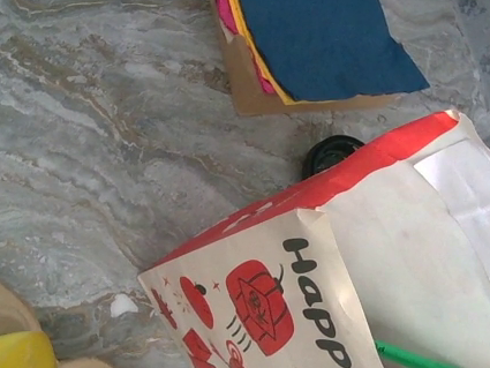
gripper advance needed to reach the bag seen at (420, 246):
182 mm
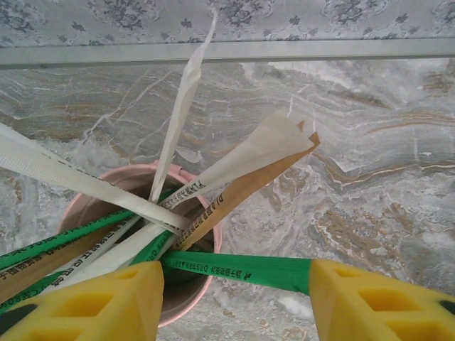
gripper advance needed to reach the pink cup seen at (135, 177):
88 mm
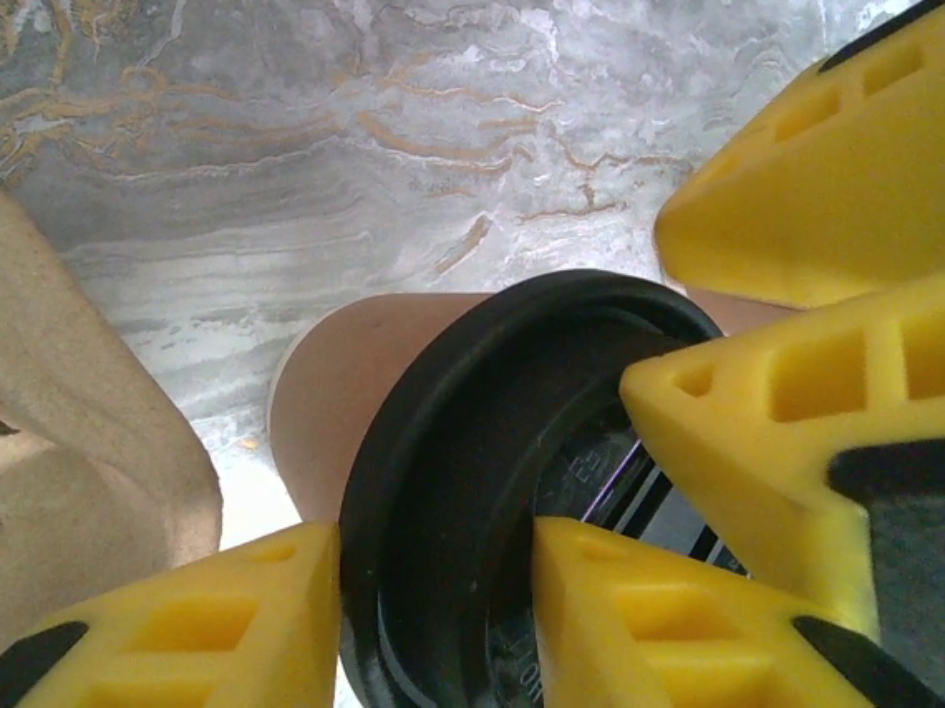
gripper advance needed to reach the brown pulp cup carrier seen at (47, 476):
38 mm
